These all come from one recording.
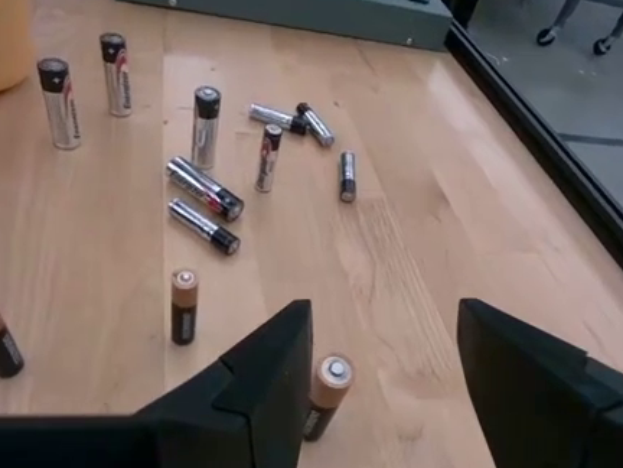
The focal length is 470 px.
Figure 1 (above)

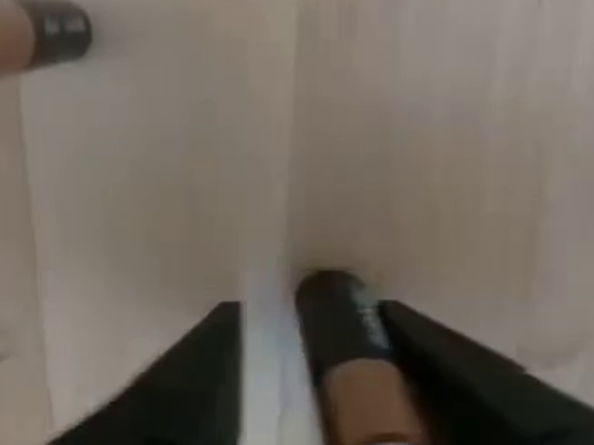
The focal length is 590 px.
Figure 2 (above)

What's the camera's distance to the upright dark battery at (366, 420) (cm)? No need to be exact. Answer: About 7 cm.
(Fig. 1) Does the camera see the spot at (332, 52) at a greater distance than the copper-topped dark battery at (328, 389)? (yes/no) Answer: yes
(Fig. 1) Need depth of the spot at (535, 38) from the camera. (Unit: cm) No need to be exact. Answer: It's roughly 324 cm from the lens.
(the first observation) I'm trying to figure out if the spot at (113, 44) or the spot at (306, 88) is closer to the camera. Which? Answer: The nearer one is the spot at (113, 44).
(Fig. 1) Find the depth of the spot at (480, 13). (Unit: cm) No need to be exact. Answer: About 335 cm.
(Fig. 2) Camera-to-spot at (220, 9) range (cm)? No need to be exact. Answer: I'd estimate 9 cm.
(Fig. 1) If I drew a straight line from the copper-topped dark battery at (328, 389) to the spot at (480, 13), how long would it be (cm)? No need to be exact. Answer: Best guess: 380 cm.
